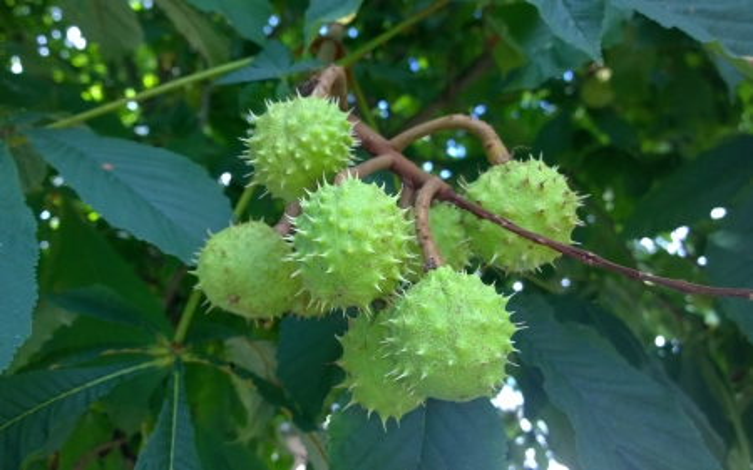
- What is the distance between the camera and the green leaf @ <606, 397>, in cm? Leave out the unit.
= 42.7
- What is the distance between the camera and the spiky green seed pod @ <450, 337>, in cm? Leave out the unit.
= 34.9
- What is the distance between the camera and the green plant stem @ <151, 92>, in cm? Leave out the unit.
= 49.4
